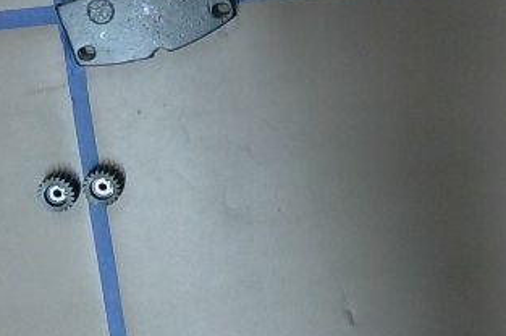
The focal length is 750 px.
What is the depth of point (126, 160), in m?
0.423
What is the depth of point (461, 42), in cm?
40.4
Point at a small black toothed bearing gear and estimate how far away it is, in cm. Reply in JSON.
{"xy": [60, 189], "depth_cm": 41.9}
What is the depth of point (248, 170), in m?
0.423
